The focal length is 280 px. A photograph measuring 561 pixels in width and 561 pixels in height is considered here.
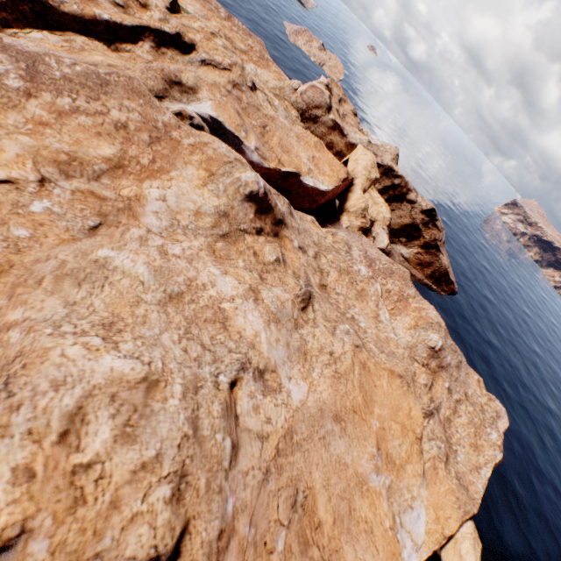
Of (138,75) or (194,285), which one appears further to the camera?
(138,75)

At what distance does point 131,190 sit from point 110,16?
20636mm

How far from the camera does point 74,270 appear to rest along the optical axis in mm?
12695

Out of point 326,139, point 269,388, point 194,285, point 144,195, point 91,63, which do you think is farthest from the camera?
point 326,139

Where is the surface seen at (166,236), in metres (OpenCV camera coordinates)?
(-6.85, -2.67, 16.94)

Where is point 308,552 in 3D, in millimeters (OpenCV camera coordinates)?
(1246, 11901, 12266)

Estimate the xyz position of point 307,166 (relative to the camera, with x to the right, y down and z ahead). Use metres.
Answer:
(3.44, -14.59, 36.06)

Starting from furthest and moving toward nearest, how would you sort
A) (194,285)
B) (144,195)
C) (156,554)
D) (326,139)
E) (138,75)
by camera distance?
(326,139), (138,75), (144,195), (194,285), (156,554)

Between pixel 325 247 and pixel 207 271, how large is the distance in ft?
48.9

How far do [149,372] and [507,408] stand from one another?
2597 inches

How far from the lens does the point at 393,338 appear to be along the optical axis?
915 inches

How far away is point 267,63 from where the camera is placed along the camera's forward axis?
2088 inches

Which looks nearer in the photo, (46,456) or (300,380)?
(46,456)

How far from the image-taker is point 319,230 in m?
30.1

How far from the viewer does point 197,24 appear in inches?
1293

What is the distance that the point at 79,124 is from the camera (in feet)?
53.1

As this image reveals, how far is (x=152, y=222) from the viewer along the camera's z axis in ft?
55.0

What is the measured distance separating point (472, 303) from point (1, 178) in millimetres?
82774

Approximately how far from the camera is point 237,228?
20094mm

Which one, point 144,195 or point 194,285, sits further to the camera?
point 144,195

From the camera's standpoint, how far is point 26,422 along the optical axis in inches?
309

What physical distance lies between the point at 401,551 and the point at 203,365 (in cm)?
1398

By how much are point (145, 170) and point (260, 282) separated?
33.8 ft
